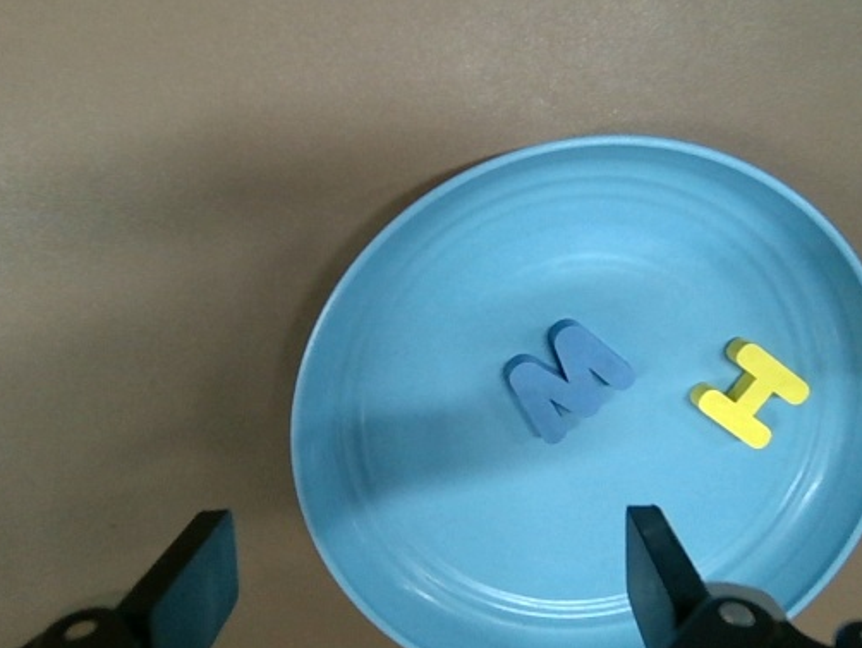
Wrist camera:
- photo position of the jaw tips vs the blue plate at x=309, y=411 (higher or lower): Lower
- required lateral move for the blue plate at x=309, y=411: Left
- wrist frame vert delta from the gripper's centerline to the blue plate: Up: 1.1cm
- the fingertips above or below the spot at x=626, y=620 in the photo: Above
